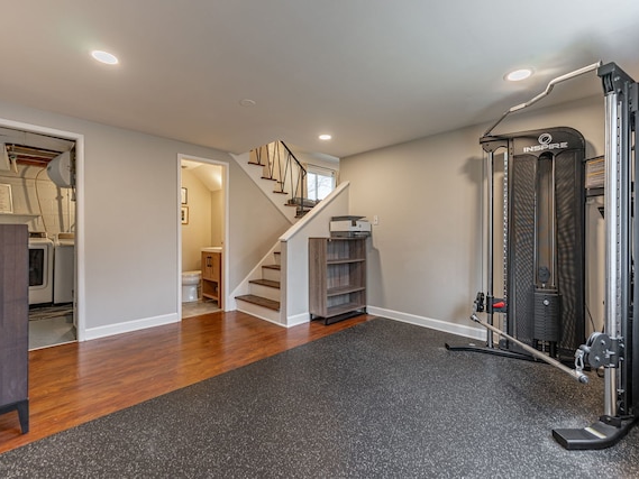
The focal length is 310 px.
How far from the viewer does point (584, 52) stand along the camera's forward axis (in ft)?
6.29

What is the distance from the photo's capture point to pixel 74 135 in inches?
119

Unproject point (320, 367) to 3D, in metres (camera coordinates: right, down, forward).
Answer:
(0.01, 1.02, 2.44)

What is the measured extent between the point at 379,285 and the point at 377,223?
823 millimetres

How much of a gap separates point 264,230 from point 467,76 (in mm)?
3312

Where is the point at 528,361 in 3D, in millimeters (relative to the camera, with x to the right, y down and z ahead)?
(1740, 1019, 2536)

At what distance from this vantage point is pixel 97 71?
212 centimetres

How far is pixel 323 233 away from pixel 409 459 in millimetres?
2906

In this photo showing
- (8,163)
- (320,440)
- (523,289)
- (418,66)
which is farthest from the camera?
(8,163)

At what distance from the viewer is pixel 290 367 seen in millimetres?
2445

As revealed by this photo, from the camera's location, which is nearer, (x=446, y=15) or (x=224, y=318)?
(x=446, y=15)

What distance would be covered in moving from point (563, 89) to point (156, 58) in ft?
9.81

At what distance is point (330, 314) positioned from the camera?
369cm

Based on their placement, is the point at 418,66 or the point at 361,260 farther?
the point at 361,260

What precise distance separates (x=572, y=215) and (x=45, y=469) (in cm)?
365

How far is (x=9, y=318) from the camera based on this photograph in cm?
159

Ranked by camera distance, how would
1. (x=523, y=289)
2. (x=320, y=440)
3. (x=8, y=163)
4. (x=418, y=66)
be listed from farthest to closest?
(x=8, y=163)
(x=523, y=289)
(x=418, y=66)
(x=320, y=440)

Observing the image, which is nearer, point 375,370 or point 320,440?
point 320,440

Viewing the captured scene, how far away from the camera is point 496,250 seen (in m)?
3.03

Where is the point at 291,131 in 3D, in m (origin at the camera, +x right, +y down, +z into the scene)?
(-0.31, -1.19, 3.37)

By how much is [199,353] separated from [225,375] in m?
0.56

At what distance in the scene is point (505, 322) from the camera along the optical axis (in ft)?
8.86

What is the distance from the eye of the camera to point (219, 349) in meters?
2.83
